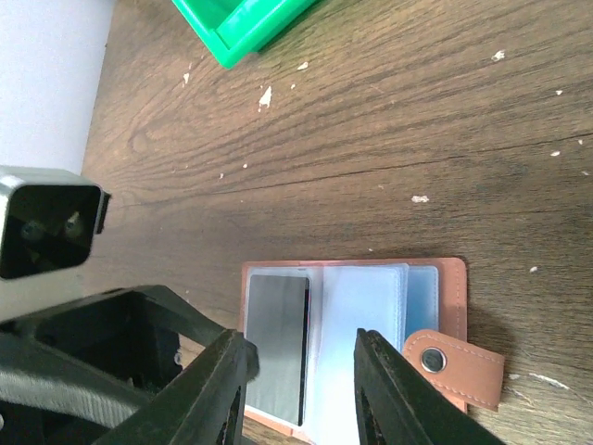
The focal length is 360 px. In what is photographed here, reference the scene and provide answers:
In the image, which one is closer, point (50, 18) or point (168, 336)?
point (168, 336)

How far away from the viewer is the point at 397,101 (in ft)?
0.691

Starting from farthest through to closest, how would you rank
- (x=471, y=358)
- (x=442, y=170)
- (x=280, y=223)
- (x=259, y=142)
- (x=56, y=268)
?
(x=259, y=142)
(x=280, y=223)
(x=442, y=170)
(x=56, y=268)
(x=471, y=358)

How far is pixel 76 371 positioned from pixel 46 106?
2.360 feet

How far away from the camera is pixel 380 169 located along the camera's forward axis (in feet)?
0.693

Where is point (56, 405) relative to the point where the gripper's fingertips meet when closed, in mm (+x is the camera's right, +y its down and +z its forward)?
(-79, 25, 21)

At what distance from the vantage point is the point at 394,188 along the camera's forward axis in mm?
202

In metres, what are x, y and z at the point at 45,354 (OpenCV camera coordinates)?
(-0.087, 0.046, 0.124)

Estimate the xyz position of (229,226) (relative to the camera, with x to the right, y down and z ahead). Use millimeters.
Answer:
(-55, 4, 303)

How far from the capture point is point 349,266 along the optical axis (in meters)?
0.197

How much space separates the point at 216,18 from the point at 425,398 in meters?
0.318

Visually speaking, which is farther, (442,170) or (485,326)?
(442,170)

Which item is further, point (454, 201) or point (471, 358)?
point (454, 201)

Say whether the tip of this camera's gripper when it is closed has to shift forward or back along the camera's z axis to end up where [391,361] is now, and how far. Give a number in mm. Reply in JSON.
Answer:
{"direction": "back", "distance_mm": 21}

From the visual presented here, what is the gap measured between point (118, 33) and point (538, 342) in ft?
2.477

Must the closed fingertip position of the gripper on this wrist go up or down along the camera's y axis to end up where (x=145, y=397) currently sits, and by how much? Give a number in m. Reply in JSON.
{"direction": "down", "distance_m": 0.023}

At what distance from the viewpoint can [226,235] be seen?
0.996 ft

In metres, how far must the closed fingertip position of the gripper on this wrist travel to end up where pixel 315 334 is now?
0.115

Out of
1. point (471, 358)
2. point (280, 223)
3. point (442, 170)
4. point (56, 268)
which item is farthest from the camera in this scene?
point (280, 223)

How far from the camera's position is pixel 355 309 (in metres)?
0.185

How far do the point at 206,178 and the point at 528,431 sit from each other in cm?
29.5

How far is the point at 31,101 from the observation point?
648mm

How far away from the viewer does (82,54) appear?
0.713 meters

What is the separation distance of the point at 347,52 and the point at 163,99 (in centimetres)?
28.5

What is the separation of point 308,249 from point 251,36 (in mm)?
170

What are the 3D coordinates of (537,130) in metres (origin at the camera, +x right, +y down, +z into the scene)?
(0.107, -0.041, 0.158)

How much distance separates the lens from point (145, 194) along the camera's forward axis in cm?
43.3
